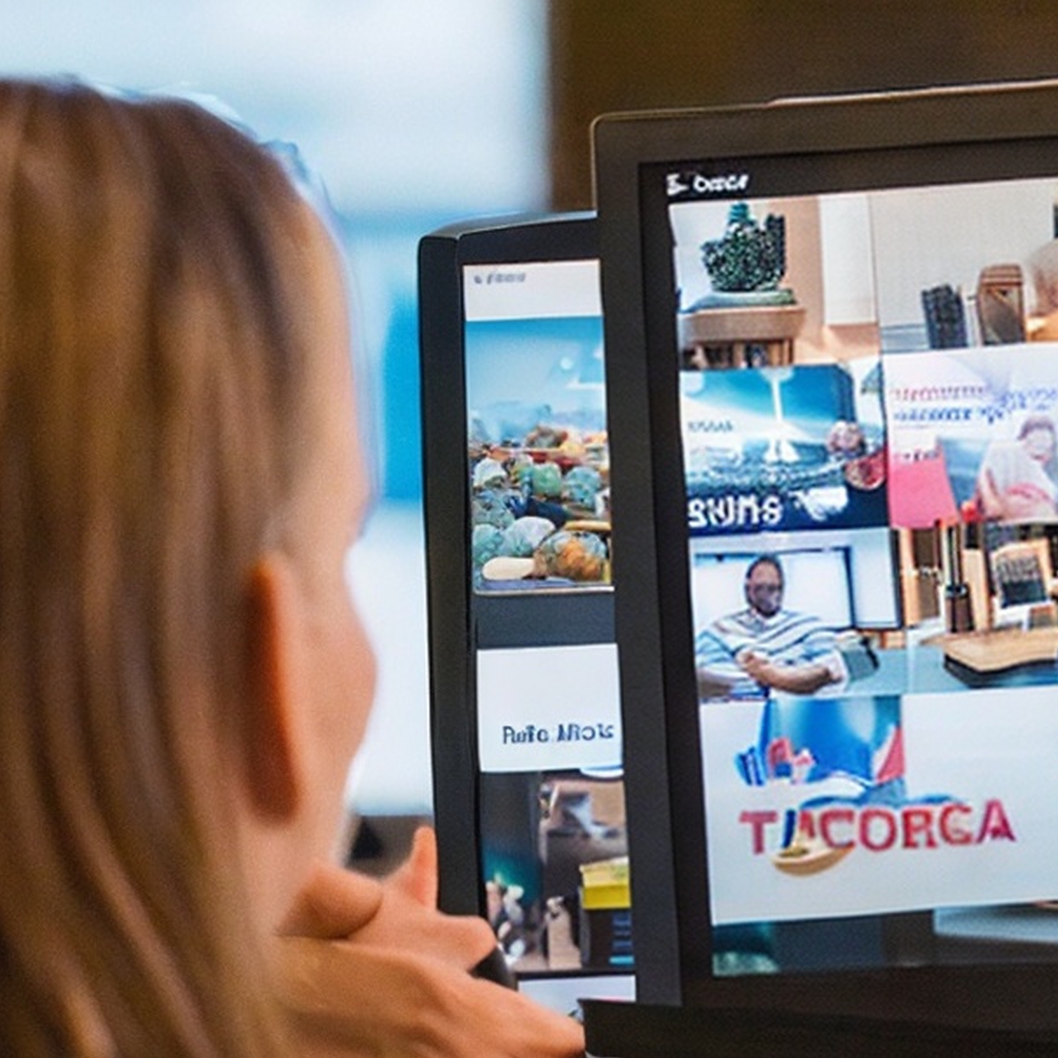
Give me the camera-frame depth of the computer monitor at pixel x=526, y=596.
123.9 cm
